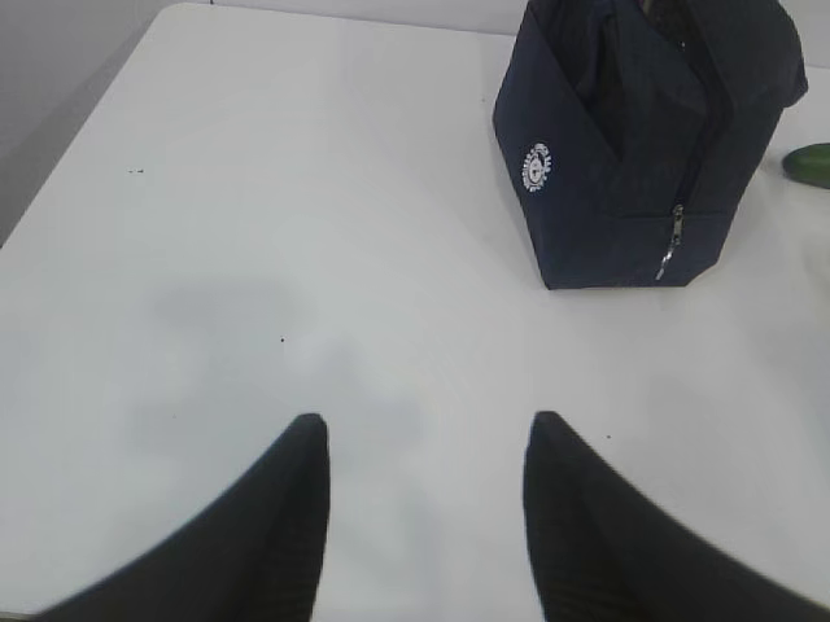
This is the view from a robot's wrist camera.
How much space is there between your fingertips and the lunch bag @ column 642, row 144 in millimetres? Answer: approx 268 mm
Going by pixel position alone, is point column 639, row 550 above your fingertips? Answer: no
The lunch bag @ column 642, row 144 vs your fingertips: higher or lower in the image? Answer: higher
